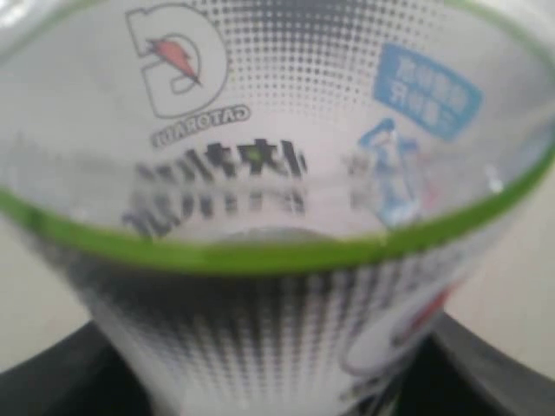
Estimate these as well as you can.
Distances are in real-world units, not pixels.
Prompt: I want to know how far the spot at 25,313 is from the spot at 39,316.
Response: 0.7 centimetres

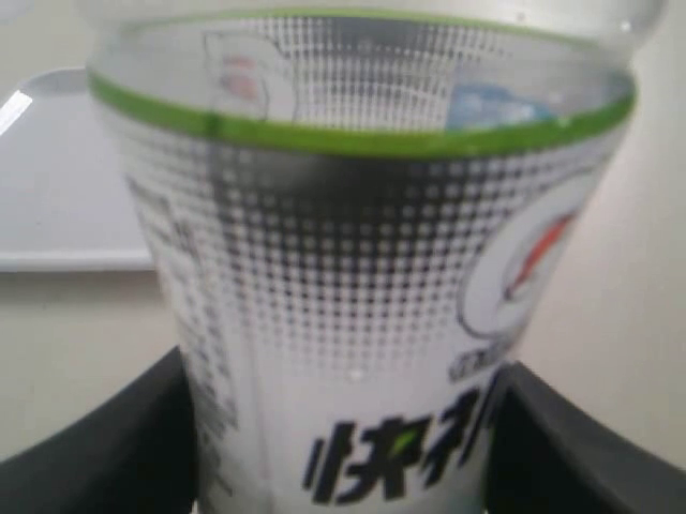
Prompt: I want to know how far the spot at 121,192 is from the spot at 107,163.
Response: 3.3 centimetres

